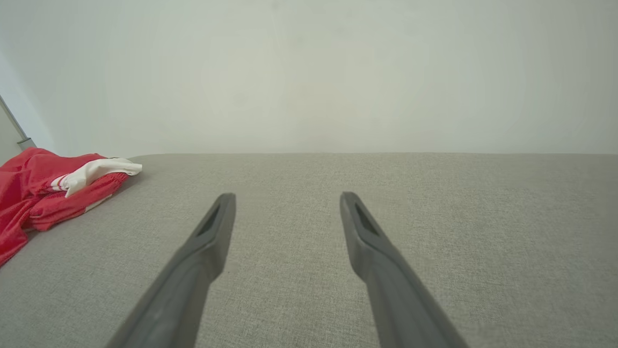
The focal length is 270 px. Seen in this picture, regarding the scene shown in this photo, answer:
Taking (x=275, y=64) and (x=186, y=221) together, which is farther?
(x=275, y=64)

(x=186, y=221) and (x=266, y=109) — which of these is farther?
(x=266, y=109)

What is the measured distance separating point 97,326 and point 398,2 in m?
0.571

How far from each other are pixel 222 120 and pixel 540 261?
61.6cm

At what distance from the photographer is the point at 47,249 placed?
30.8 centimetres

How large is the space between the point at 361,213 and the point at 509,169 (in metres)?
0.325

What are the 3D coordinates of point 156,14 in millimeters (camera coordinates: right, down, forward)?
(-337, -354, 552)

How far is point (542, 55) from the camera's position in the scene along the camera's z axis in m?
0.411

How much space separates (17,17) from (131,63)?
43.7cm

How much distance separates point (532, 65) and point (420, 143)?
0.210 m

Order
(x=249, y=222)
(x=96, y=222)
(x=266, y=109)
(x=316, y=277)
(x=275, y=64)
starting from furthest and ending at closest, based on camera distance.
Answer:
(x=266, y=109), (x=275, y=64), (x=96, y=222), (x=249, y=222), (x=316, y=277)

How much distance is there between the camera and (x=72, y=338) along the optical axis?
8.17 inches

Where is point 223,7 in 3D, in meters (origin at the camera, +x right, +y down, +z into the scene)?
(-0.171, -0.332, 0.508)

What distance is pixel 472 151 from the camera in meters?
0.513

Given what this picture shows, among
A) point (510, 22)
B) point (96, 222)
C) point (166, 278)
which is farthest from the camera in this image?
point (510, 22)

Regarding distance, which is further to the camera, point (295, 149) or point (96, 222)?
point (295, 149)

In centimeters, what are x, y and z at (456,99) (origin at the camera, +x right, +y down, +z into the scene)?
(26.2, -13.2, 47.7)

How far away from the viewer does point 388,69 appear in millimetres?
483

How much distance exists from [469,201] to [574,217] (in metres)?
0.087

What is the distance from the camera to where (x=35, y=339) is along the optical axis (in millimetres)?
212

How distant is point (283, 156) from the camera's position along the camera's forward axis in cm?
45.1

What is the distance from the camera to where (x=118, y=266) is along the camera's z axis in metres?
0.262

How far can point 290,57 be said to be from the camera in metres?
0.520
